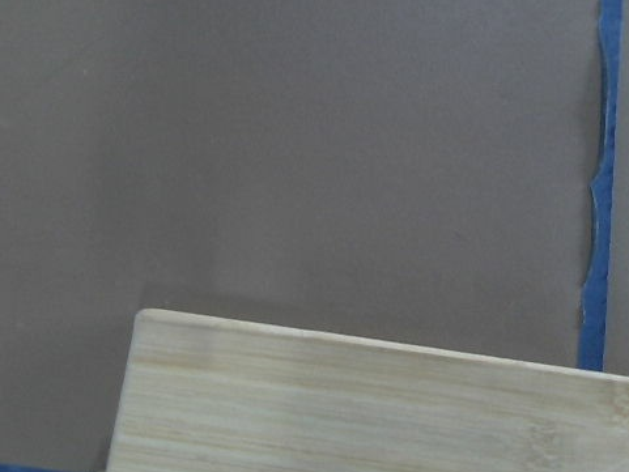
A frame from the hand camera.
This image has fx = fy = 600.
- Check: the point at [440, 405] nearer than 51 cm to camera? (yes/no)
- yes
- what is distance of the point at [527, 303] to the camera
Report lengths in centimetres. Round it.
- 24 cm
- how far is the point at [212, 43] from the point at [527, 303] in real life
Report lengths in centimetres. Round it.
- 17 cm
